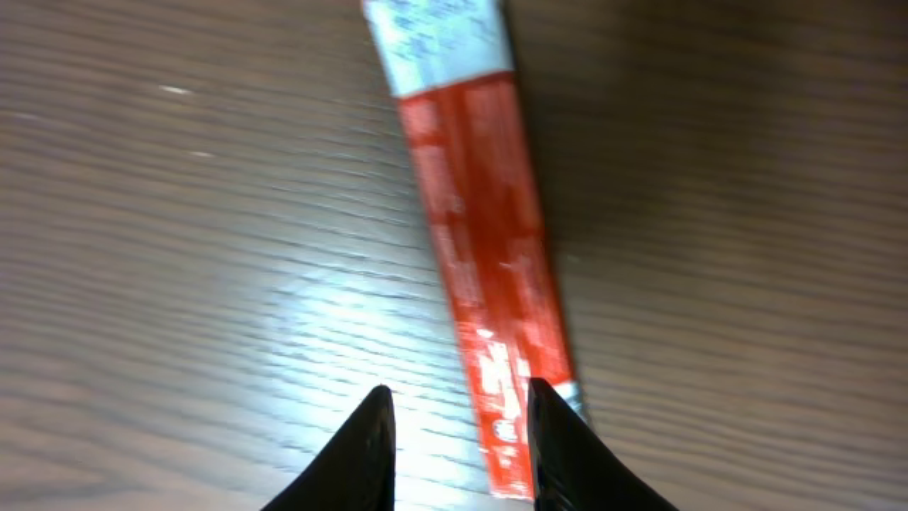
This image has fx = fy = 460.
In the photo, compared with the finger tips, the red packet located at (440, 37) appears higher.
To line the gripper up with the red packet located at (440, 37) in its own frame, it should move 0.2 centimeters left and 7.2 centimeters up.
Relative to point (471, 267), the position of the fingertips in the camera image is lower.
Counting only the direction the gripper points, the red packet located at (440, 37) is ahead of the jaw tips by 4.7 centimeters.
